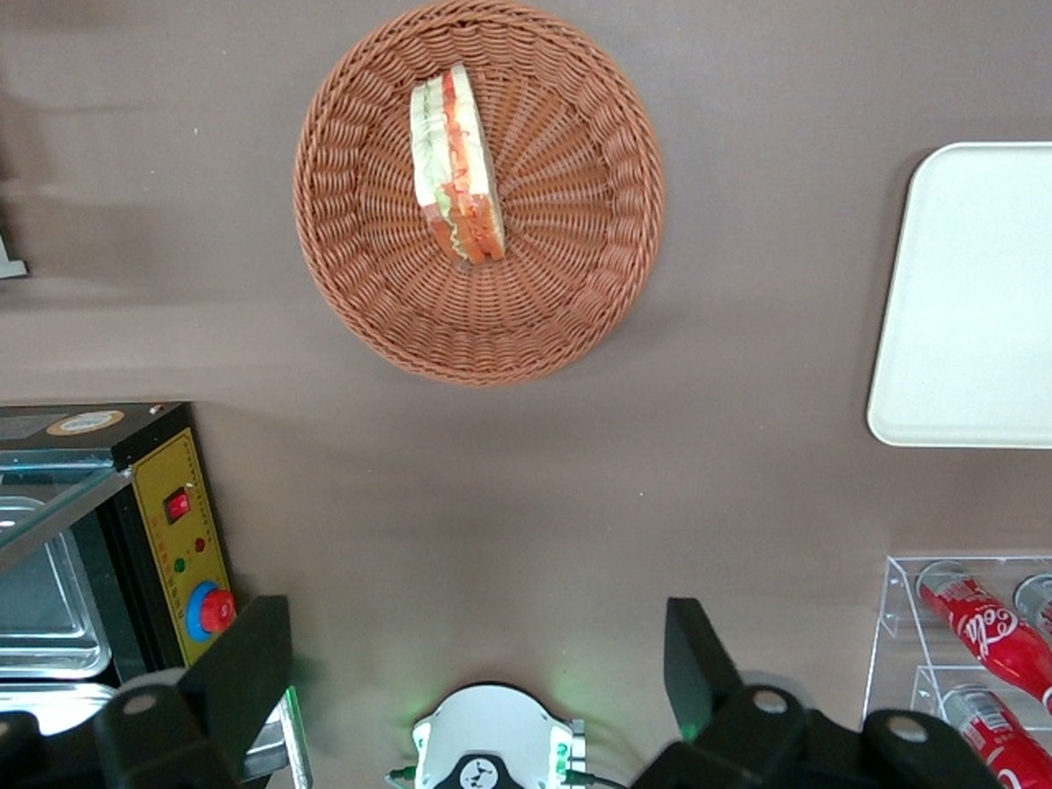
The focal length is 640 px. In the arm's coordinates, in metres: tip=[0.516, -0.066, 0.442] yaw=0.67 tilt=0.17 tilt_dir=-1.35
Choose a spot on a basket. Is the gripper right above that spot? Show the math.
Basket: at (559, 296)
Going straight down, the gripper lands at: (548, 312)
Gap right in the image ≈ 0.010 m
Gap up in the image ≈ 0.014 m
Image right, in the arm's axes = (cos(yaw), sin(yaw)) = (cos(0.67), sin(0.67)) = (0.784, 0.621)
Image up, in the arm's axes = (-sin(yaw), cos(yaw)) = (-0.621, 0.784)
Move = gap right * image right + gap up * image up = 0.010 * (0.784, 0.621) + 0.014 * (-0.621, 0.784) = (-0.001, 0.017) m
Goal = tip + move = (0.516, -0.066) + (-0.001, 0.017) = (0.515, -0.049) m
Length of the move = sqrt((-0.001)^2 + 0.017^2) = 0.017 m
Lined up (within 0.02 m)? 0.017 < 0.02, so yes
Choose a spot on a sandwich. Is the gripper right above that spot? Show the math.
Sandwich: at (456, 165)
Going straight down, the gripper lands at: (548, 312)
Gap right in the image ≈ -0.060 m
Gap up in the image ≈ 0.120 m
Image right, in the arm's axes = (cos(yaw), sin(yaw)) = (cos(0.67), sin(0.67)) = (0.784, 0.621)
Image up, in the arm's axes = (-sin(yaw), cos(yaw)) = (-0.621, 0.784)
Move = gap right * image right + gap up * image up = -0.060 * (0.784, 0.621) + 0.120 * (-0.621, 0.784) = (-0.122, 0.057) m
Goal = tip + move = (0.516, -0.066) + (-0.122, 0.057) = (0.394, -0.009) m
Length of the move = sqrt((-0.122)^2 + 0.057^2) = 0.135 m
Lined up (within 0.02 m)? 0.135 >= 0.02, so no
